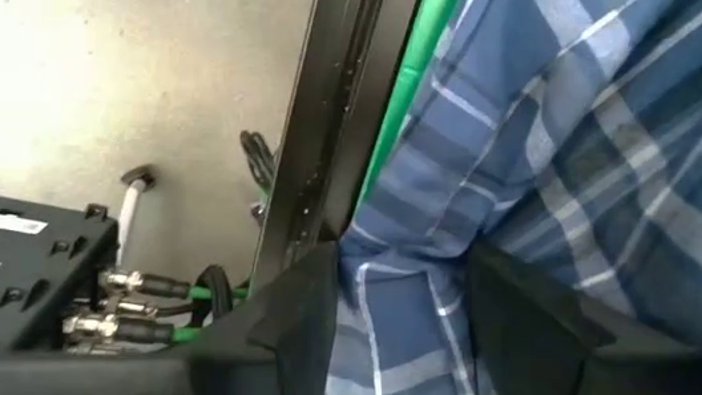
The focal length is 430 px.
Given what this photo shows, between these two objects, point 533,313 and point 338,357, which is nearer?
point 533,313

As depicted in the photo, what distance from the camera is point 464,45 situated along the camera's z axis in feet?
0.254

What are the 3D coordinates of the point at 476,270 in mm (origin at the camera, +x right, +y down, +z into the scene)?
(28, 16, 96)

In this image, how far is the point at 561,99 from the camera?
3.12 inches

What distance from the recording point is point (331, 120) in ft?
0.286

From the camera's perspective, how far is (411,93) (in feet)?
0.279

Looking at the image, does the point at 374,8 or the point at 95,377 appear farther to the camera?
the point at 374,8

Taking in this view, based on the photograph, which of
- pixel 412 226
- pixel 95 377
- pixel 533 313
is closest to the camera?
pixel 95 377

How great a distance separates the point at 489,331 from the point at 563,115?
0.047 m

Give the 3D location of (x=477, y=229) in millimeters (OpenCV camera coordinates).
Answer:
(30, 7, 99)

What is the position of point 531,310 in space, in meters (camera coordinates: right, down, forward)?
(0.031, 0.019, 0.073)

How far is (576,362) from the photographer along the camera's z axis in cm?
6.1

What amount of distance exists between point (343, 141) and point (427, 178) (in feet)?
0.061

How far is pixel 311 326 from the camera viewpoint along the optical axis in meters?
0.073

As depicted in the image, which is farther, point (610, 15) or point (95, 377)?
point (610, 15)

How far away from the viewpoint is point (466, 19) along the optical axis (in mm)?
76

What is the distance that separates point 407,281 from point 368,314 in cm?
1.2

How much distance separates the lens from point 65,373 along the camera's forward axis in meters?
0.034

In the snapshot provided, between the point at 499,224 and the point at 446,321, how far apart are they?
1.01 inches

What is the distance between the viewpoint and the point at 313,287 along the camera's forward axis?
0.076m

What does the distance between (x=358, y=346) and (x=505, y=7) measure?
0.254 feet

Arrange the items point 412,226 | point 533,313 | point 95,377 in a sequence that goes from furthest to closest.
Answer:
1. point 412,226
2. point 533,313
3. point 95,377

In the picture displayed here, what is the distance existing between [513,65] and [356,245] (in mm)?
49
